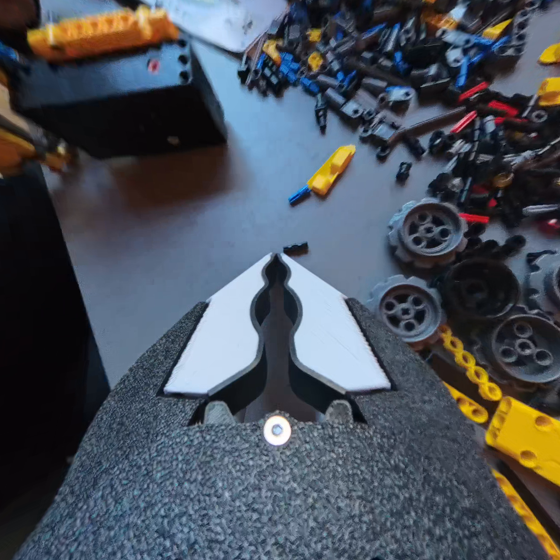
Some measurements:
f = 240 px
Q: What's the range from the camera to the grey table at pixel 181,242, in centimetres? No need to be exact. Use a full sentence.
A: The grey table at pixel 181,242 has a depth from the camera of 17 centimetres.
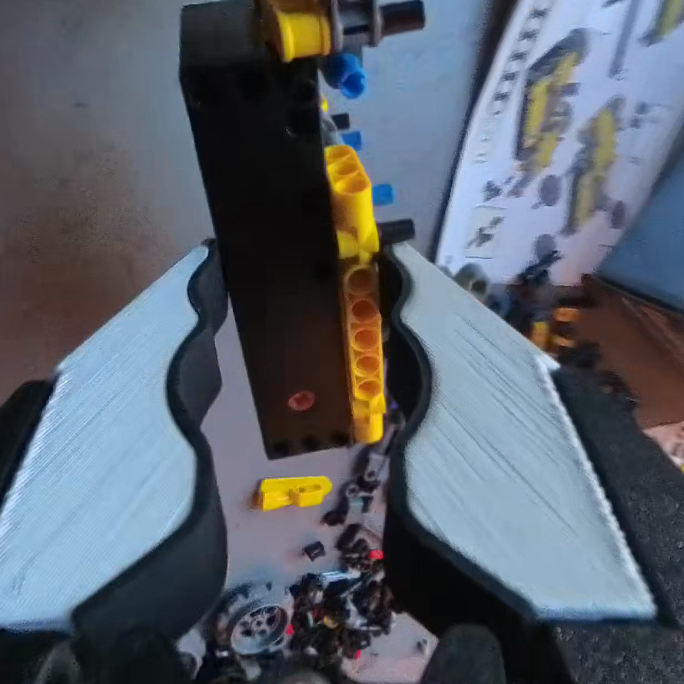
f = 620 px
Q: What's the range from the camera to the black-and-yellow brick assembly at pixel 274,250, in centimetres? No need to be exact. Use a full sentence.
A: The black-and-yellow brick assembly at pixel 274,250 has a depth from the camera of 13 centimetres.
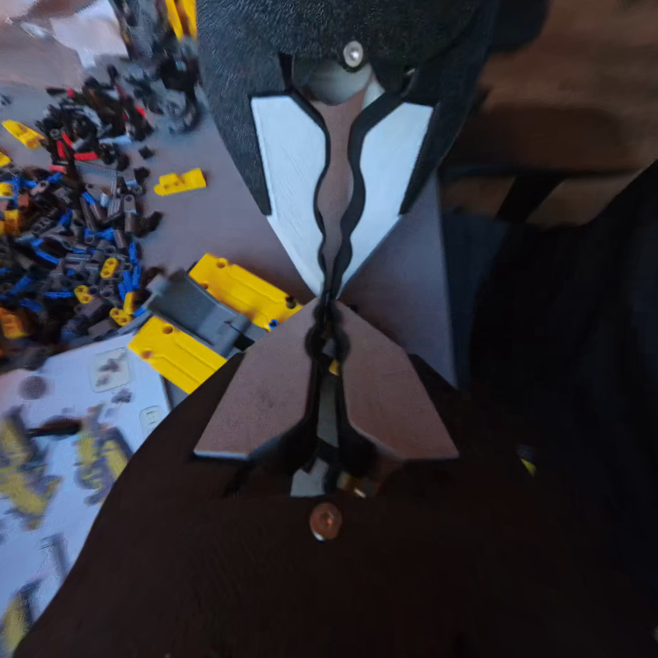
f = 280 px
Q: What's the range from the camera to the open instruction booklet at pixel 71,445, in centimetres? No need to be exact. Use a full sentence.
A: The open instruction booklet at pixel 71,445 has a depth from the camera of 16 centimetres.
